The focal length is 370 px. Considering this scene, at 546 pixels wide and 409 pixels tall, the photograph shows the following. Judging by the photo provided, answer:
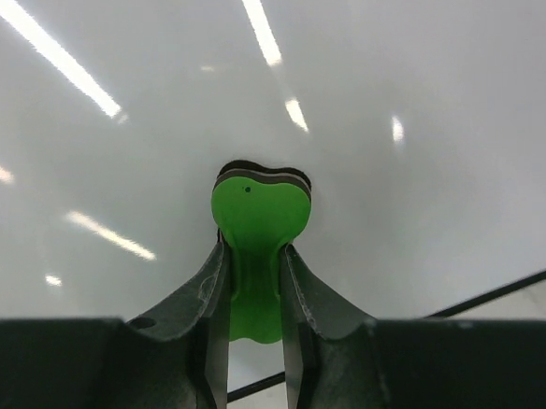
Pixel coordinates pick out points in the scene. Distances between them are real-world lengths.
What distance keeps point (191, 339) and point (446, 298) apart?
183 millimetres

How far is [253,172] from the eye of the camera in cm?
13.5

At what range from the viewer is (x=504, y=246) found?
19.3cm

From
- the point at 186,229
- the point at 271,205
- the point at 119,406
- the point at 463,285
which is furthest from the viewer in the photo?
the point at 463,285

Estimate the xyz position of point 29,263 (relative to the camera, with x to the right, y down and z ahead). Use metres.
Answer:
(-0.100, 0.024, 0.146)

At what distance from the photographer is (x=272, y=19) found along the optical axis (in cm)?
11.5

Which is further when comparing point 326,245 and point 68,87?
point 326,245

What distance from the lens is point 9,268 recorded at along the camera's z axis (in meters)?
0.144

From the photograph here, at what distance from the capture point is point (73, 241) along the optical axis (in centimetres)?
14.8

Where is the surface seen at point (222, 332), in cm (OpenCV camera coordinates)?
(-1.6, 4.0, 11.5)

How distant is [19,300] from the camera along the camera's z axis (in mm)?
150

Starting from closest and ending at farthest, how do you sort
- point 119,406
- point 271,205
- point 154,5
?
point 119,406 → point 154,5 → point 271,205

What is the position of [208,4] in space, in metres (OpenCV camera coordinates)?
(-0.020, -0.062, 0.111)

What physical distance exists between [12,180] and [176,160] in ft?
0.200

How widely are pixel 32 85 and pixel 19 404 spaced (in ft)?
0.403

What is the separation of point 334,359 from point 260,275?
0.092 m

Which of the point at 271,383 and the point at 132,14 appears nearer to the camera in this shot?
the point at 132,14

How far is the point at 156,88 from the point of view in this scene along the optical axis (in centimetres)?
12.4

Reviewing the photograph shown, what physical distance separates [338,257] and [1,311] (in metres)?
0.152

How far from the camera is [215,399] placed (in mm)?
95

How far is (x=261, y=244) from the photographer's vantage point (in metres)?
0.136

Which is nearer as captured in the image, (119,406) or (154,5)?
(119,406)

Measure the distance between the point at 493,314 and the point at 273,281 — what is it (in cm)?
14.7
